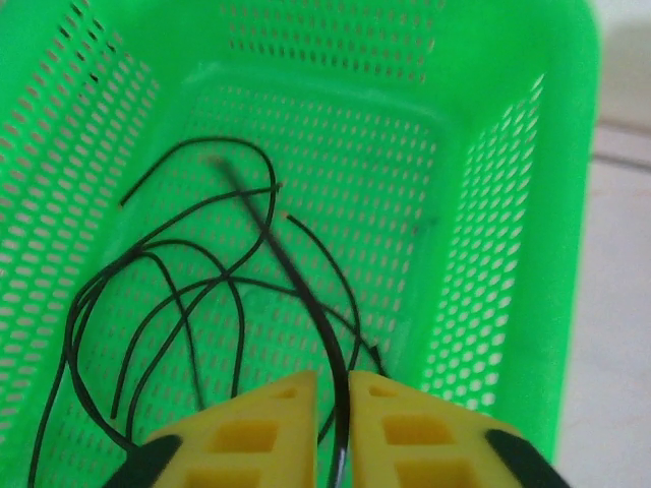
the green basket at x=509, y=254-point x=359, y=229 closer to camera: green basket at x=509, y=254
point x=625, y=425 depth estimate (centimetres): 20.9
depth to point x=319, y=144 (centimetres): 25.9
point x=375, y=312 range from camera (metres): 0.228
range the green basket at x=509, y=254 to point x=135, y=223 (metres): 0.214
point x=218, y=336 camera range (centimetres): 22.9
